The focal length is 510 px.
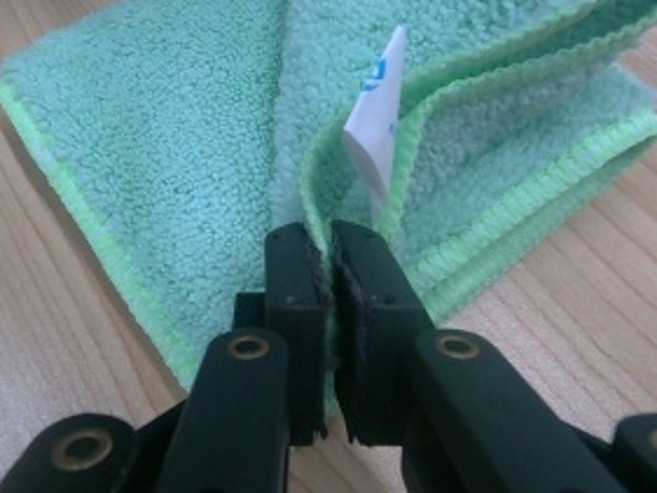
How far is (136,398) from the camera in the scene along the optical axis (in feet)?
0.35

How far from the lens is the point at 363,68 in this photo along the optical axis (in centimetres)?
11.5

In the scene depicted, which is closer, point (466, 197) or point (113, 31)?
point (466, 197)

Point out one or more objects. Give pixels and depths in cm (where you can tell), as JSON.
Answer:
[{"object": "cloth", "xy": [181, 132], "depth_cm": 11.4}, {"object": "white label", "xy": [377, 120]}]

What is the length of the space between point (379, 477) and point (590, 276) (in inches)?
2.64

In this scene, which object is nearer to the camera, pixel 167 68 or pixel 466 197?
pixel 466 197

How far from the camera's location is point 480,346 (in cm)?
7.1

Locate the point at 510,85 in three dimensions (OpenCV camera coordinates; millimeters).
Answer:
(35, -32, 102)

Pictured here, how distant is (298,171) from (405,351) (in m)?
0.04

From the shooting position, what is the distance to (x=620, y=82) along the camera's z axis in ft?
0.39

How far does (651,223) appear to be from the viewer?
131 millimetres

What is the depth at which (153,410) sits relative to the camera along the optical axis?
104mm

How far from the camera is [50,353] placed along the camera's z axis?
0.11m

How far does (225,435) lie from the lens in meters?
0.05

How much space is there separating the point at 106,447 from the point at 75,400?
6.6cm

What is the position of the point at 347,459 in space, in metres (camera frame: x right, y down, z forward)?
(0.004, 0.044, 0.107)
